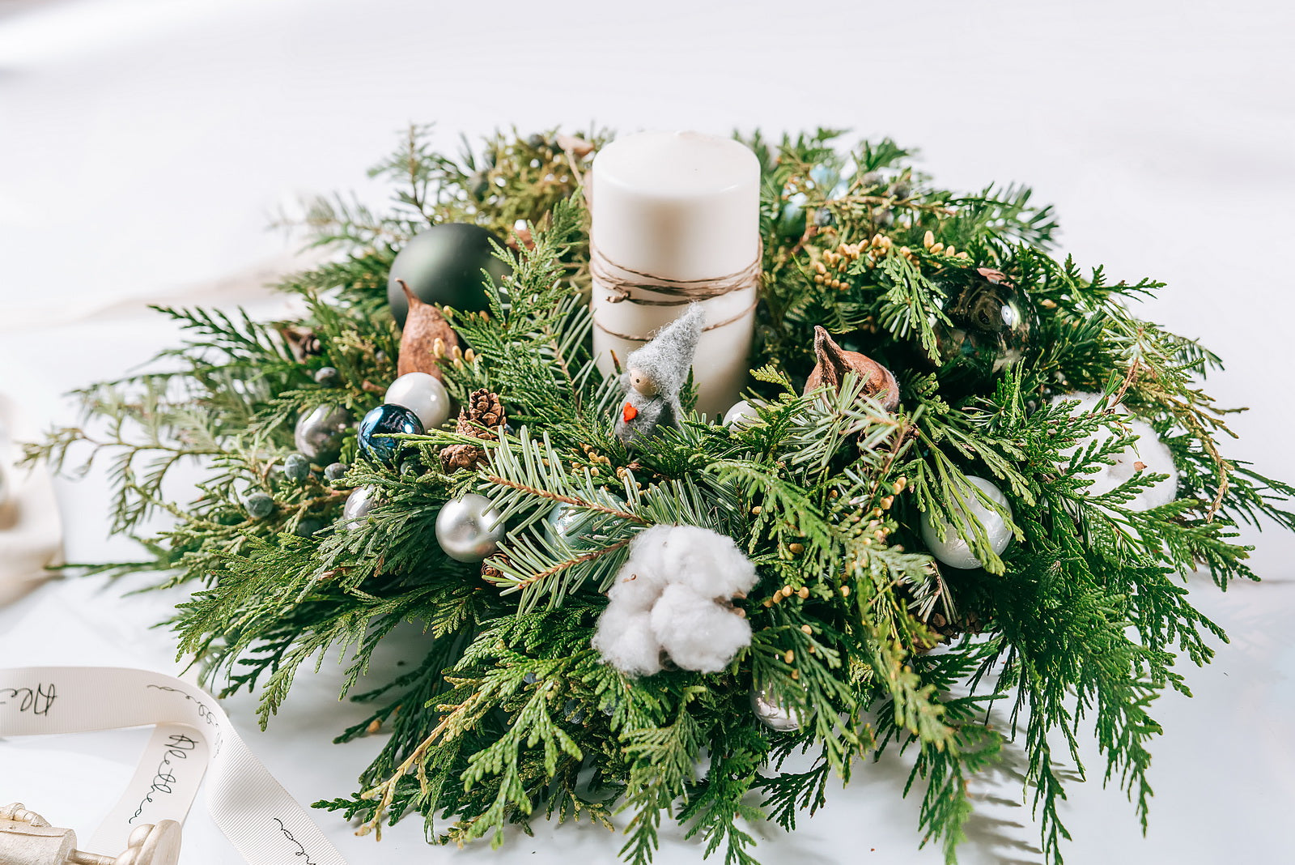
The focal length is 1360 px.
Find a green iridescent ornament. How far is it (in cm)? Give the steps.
Position in the image: (982, 329)
Edge pixels: (961, 387), (1001, 274)
Size in the image = sqrt((1001 - 961)**2 + (387 - 274)**2) = 120 px
Physical size ~ 4.9 cm
Depth = focal length * physical size / size in the image = 1360 * 4.9 / 120 = 55.5 cm
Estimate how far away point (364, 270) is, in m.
0.711
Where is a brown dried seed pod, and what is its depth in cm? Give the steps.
Position in the image: (846, 364)
Edge pixels: (813, 351), (898, 395)
Size in the image = sqrt((898 - 813)**2 + (395 - 351)**2) = 96 px
Physical size ~ 3.7 cm
Depth = focal length * physical size / size in the image = 1360 * 3.7 / 96 = 52.4 cm
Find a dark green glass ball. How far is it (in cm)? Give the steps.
Position in the image: (446, 268)
Edge pixels: (388, 287), (494, 253)
Size in the image = sqrt((494 - 388)**2 + (287 - 253)**2) = 111 px
Physical size ~ 5.2 cm
Depth = focal length * physical size / size in the image = 1360 * 5.2 / 111 = 63.7 cm
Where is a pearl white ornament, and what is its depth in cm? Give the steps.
Position in the image: (1127, 458)
Edge pixels: (1055, 397), (1172, 500)
Size in the image = sqrt((1172 - 1055)**2 + (500 - 397)**2) = 156 px
Physical size ~ 6.4 cm
Depth = focal length * physical size / size in the image = 1360 * 6.4 / 156 = 55.8 cm
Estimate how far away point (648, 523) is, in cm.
50.4
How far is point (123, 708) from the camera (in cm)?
57.4
